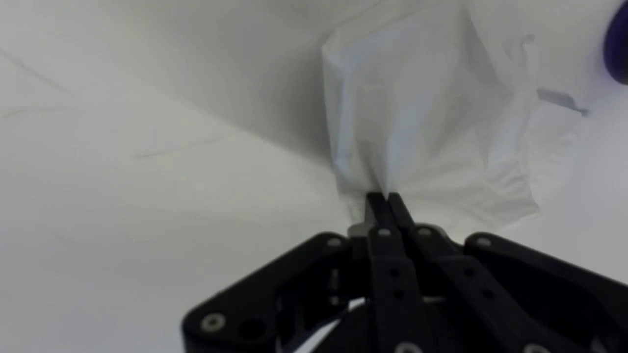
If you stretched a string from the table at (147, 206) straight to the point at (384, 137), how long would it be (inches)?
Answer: 4.4 inches.
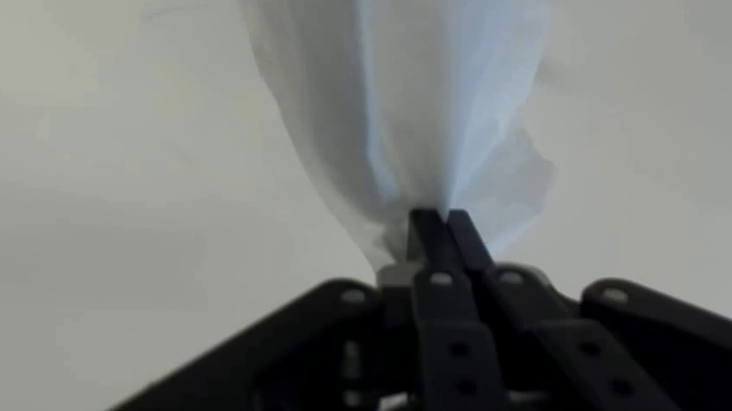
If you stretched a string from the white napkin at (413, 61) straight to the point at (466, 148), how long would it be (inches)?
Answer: 1.1 inches.
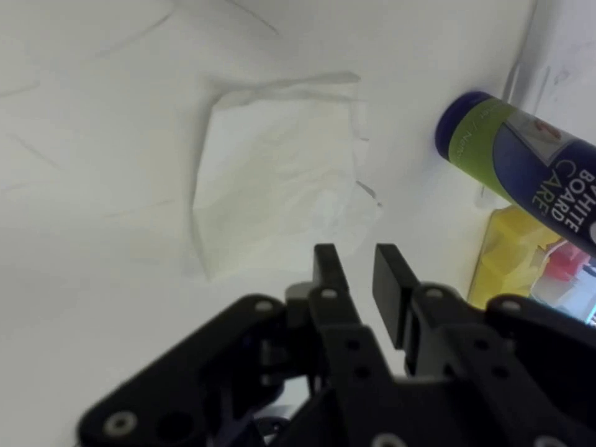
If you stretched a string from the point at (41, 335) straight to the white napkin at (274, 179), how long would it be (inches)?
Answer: 6.2 inches.
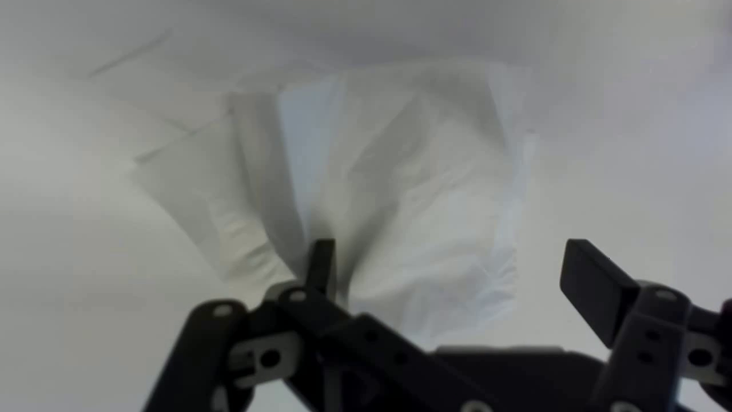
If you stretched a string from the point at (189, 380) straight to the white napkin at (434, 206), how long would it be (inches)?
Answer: 4.6 inches.
